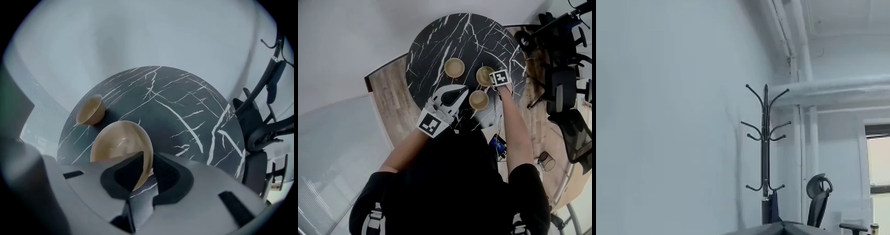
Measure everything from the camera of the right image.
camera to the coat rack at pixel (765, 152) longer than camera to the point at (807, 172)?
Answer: Nope.
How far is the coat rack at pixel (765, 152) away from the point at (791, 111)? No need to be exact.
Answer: 1.2 meters.
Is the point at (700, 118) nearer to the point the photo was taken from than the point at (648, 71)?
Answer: Nope.
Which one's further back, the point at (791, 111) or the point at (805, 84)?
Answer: The point at (791, 111).
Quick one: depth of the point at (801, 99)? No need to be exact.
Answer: 1.7 meters.
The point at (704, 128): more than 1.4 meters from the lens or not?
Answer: Nope.
